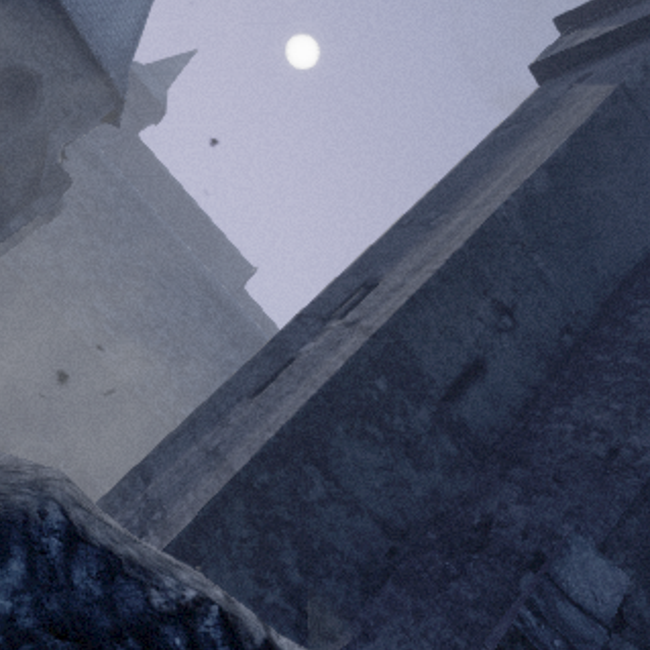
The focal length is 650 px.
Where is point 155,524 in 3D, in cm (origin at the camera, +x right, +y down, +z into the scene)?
(-195, 233, 806)

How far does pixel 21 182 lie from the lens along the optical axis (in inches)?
521

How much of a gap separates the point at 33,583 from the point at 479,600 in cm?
658

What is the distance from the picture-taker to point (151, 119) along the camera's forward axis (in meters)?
43.8

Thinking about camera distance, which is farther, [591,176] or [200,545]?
[591,176]

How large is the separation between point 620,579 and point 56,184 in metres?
12.1

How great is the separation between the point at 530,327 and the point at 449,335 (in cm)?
135

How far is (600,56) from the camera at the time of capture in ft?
37.6

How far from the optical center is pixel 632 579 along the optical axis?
6689 mm

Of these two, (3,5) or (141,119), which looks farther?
(141,119)

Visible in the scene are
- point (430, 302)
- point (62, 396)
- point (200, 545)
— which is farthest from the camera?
point (62, 396)

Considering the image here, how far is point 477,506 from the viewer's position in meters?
8.24

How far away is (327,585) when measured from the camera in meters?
8.10

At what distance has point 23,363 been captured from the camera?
1004 inches

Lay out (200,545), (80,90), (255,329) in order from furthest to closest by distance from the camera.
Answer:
(255,329), (80,90), (200,545)

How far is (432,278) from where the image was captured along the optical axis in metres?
8.38

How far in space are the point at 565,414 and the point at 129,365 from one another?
21.7 metres

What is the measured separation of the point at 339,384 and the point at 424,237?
311cm

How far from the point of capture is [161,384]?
2805 cm

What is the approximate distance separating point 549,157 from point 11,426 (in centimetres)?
1622

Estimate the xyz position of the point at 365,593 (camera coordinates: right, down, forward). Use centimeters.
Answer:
(55, 331, 830)

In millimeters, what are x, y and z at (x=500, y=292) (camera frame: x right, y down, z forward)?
(2444, -469, 8777)

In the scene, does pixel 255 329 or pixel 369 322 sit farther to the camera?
pixel 255 329
